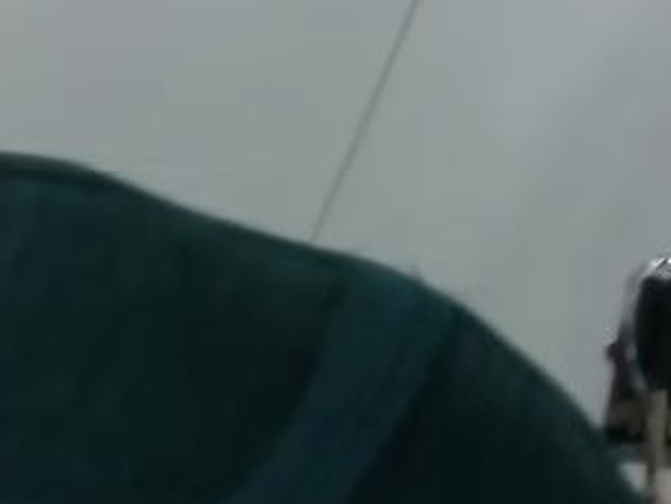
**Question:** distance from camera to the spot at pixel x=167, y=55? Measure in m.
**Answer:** 0.60 m.

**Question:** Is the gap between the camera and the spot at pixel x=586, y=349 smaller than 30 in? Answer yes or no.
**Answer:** No.

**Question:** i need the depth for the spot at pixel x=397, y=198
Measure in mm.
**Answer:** 759 mm.

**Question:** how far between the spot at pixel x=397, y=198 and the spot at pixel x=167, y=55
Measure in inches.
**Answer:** 8 in.

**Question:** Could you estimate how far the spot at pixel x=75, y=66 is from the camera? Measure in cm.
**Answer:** 56 cm.

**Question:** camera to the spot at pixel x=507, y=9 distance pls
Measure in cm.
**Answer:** 79 cm.

